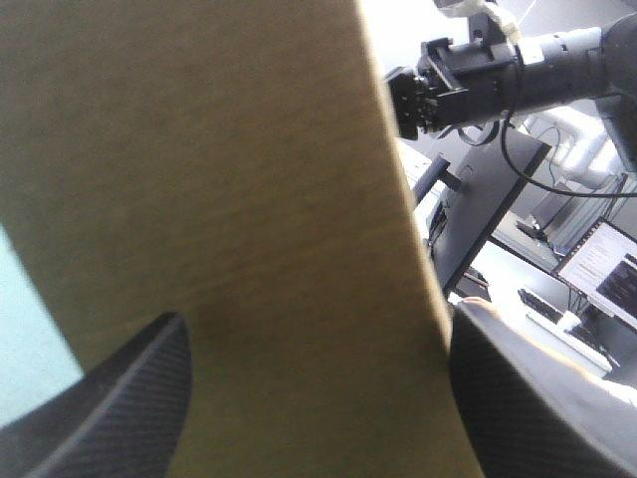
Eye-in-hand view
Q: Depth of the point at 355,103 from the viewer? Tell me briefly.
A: About 4.2 in from the camera.
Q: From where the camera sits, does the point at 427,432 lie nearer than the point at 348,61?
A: No.
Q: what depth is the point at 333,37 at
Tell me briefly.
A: Maybe 4.1 in.
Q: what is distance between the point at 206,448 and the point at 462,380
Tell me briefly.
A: Straight line: 2.8 in.
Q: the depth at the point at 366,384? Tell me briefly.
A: Around 5.0 in.
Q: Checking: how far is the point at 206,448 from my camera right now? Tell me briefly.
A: Its depth is about 5.2 in.
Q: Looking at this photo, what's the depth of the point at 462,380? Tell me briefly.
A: It's 4.4 in away.
